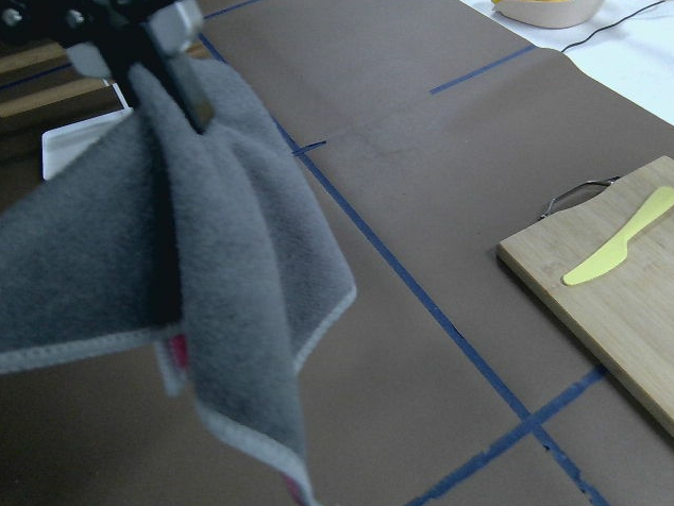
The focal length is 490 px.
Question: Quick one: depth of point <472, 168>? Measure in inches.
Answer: It's 22.7 inches away.

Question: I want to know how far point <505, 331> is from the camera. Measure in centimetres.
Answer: Somewhere near 44.7 centimetres.

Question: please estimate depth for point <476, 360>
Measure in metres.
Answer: It's 0.432 metres away.

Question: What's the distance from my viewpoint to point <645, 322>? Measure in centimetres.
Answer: Depth: 42.4 centimetres.

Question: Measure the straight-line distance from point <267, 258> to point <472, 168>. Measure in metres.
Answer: Just about 0.451 metres.

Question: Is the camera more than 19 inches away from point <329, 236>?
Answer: no

